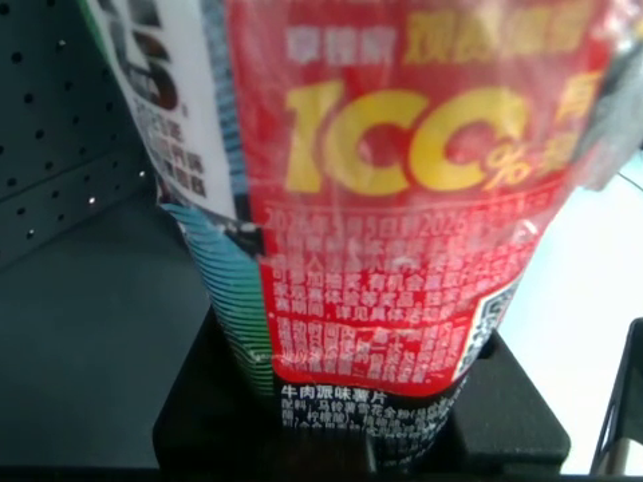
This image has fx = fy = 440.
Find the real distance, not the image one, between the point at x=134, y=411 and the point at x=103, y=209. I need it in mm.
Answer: 168 mm
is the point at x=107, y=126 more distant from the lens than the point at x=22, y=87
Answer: yes
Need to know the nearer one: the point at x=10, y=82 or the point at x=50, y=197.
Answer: the point at x=10, y=82
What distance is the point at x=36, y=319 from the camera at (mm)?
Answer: 284 mm
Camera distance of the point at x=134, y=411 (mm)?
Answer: 268 mm
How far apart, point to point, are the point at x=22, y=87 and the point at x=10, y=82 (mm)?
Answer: 7 mm
